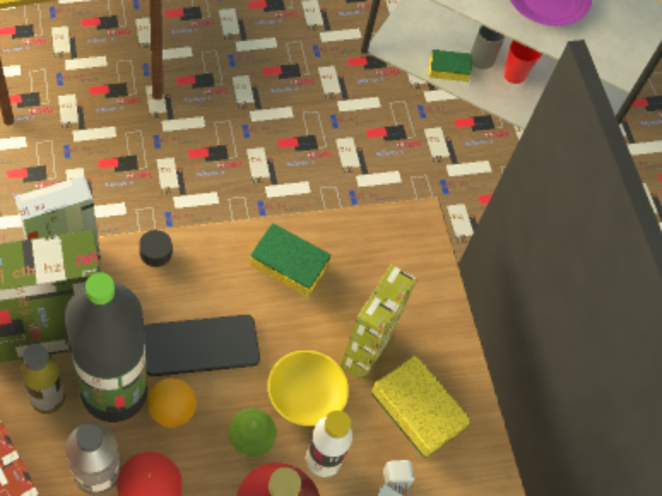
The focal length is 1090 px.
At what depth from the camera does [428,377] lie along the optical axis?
56.47 inches

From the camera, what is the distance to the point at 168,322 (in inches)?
57.20

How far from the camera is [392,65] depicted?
9.362 ft

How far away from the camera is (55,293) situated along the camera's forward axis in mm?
1265

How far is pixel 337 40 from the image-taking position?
2.87 m

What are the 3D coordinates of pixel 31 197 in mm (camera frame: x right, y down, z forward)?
(-370, -63, 1320)

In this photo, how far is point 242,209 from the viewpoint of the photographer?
259.7 centimetres

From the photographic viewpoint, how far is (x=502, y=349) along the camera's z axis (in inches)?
67.08

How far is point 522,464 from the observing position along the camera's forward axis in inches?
66.17

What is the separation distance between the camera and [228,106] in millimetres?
2733

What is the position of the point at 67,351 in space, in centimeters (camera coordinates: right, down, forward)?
(-34.8, 13.8, 142.0)

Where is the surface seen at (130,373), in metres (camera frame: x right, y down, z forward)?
(-0.234, 0.148, 1.268)
